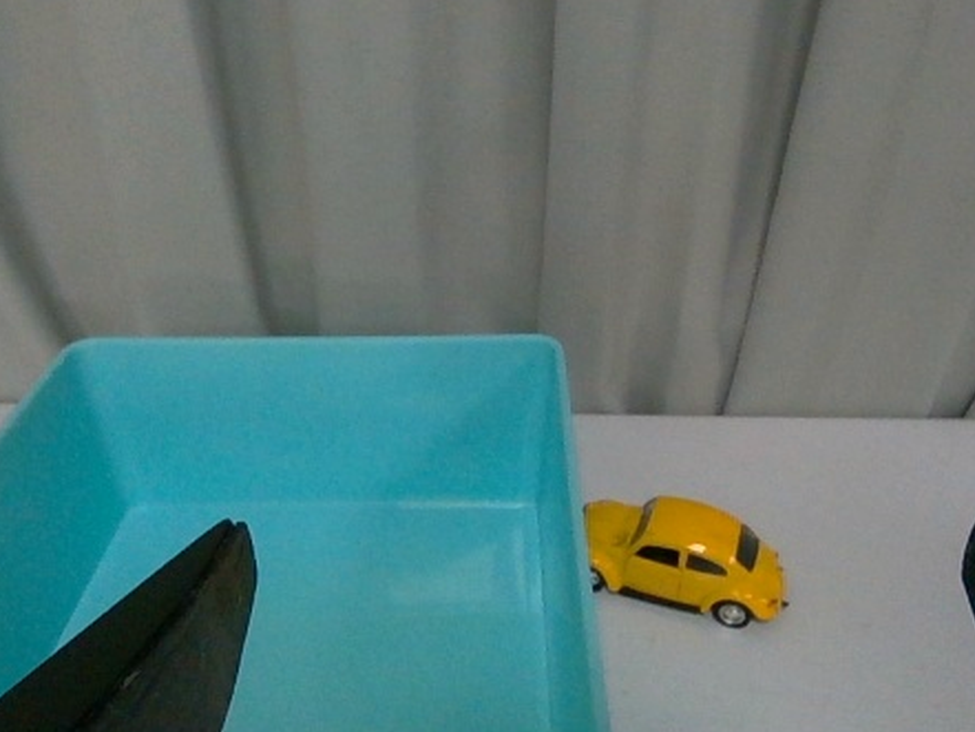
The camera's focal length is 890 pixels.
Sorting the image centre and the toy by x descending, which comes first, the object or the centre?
The object.

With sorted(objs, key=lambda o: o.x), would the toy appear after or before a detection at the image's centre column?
After.

